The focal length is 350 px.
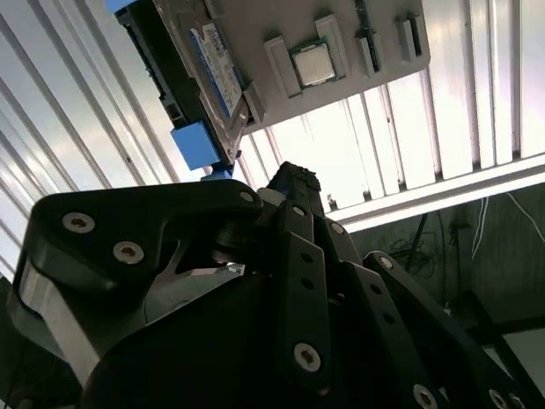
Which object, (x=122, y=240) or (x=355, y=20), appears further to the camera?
(x=355, y=20)

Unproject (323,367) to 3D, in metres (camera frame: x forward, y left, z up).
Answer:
(0.064, -0.009, -0.030)

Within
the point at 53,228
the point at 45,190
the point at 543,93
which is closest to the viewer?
the point at 53,228

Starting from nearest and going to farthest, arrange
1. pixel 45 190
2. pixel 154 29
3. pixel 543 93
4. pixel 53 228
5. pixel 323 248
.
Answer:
pixel 53 228
pixel 323 248
pixel 154 29
pixel 543 93
pixel 45 190

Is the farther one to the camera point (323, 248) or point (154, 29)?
point (154, 29)

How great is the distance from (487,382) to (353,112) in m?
0.303

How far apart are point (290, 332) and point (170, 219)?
0.041 metres

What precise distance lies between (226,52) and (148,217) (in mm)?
251

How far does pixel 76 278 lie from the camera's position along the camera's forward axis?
68 mm

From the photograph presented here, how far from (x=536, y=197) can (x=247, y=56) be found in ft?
4.703

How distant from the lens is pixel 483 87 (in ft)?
1.098

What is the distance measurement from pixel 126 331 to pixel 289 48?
301 millimetres

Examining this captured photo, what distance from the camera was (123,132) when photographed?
1.216 ft

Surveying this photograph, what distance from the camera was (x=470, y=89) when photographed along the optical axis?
0.338m

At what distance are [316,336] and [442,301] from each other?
1.740 m

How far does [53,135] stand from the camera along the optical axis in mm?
374

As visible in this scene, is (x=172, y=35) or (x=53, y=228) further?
(x=172, y=35)

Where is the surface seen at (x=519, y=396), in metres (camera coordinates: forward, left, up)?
(0.082, -0.058, -0.045)

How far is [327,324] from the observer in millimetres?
74

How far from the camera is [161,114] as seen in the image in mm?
360

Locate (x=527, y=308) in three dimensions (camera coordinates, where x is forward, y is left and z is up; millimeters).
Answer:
(1579, -1170, -475)

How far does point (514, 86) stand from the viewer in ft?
1.095

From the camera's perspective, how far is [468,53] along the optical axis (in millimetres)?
321
